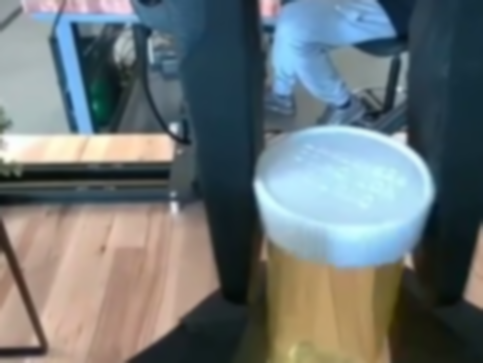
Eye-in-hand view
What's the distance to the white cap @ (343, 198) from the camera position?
78 millimeters
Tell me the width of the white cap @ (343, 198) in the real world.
28 millimeters
